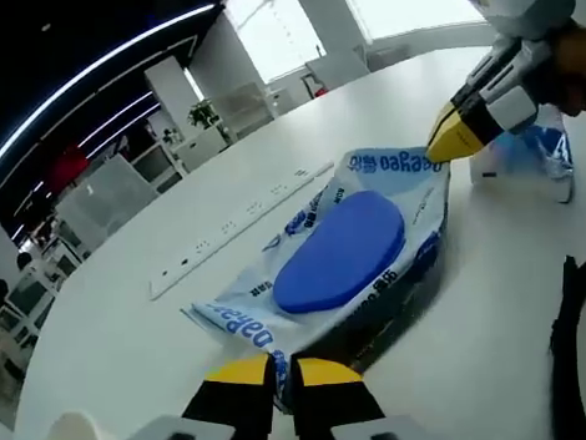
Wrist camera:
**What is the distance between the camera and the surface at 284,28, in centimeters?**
291 cm

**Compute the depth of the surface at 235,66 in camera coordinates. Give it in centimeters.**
432 cm

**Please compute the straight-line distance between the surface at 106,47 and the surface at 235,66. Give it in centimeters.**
245 cm

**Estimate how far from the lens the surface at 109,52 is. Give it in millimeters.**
2594 mm

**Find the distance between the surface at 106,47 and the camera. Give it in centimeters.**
254 cm

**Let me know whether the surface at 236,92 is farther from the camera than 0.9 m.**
yes

